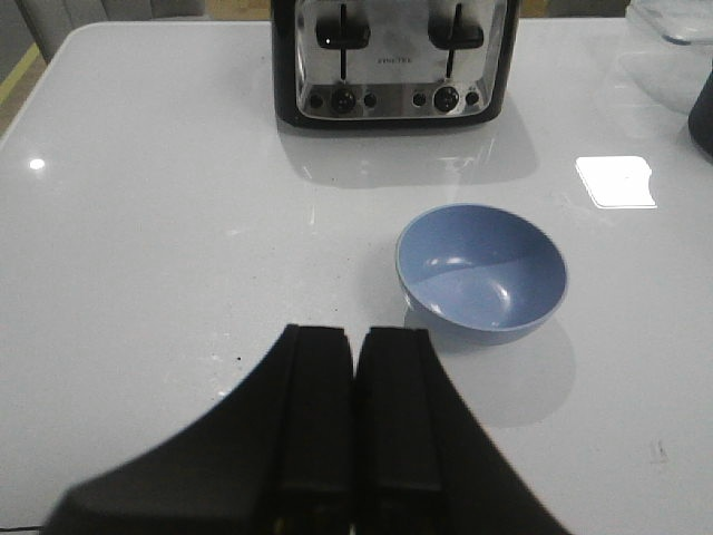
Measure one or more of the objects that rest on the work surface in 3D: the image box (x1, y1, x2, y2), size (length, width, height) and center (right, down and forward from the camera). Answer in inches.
blue bowl: [397, 204, 567, 344], [5.2, 5.1, 2.1], [3.8, 0.5, 17.8] in

